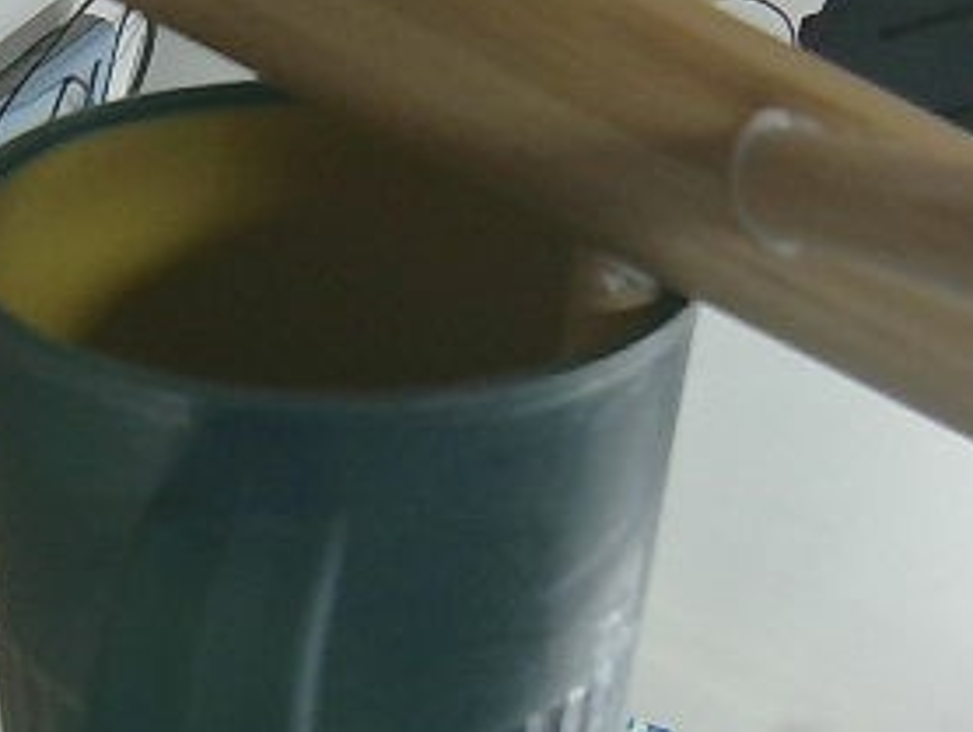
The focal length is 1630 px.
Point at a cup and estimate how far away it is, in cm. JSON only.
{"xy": [320, 474], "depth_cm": 13.6}
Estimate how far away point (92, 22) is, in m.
1.03
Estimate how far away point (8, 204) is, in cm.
16.9
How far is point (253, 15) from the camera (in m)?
0.15
